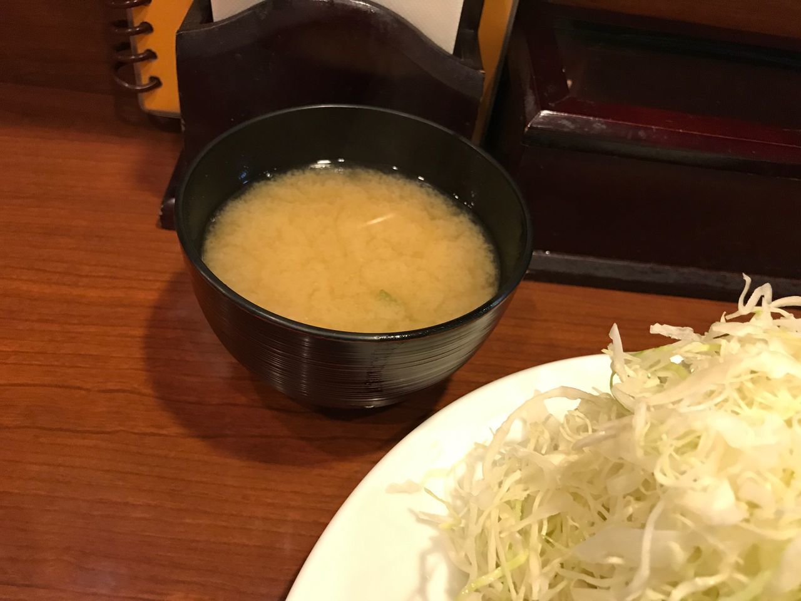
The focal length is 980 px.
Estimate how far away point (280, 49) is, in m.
0.383
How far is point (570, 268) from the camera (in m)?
0.424
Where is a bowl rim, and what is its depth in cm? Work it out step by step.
Pixel: (343, 333)
Edges: (177, 225), (528, 259)
Apparent size = √((528 − 177)² + (259 − 225)²) = 353 px
True size ≈ 10.8 cm
Distance = focal length × true size ÷ apparent size = 980 × 10.8 ÷ 353 = 30.0 cm
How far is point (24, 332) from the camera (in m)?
0.360
